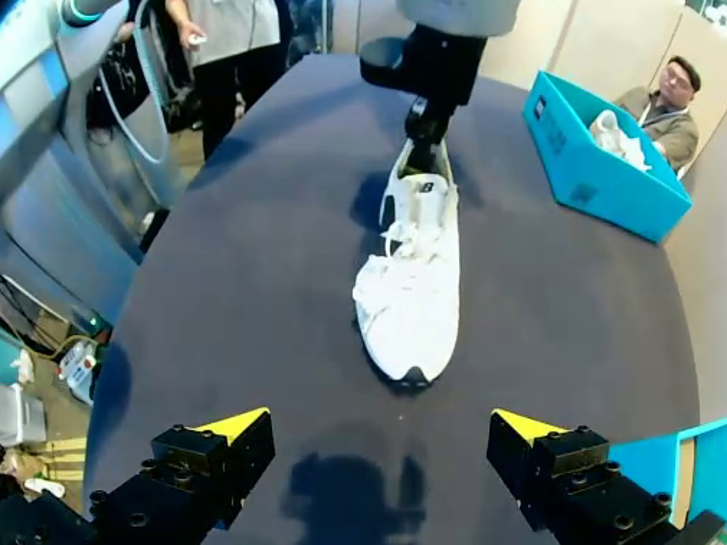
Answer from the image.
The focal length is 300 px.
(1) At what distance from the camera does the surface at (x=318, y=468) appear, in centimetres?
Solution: 24.9 centimetres.
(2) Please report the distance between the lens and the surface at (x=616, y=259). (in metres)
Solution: 0.396 metres.
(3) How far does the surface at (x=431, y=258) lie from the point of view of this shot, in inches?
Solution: 11.3 inches.
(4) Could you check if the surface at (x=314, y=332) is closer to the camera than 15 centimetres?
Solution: Nope.
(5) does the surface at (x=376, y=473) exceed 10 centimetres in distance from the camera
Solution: Yep.
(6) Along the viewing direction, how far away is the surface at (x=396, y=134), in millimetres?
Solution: 528 millimetres.
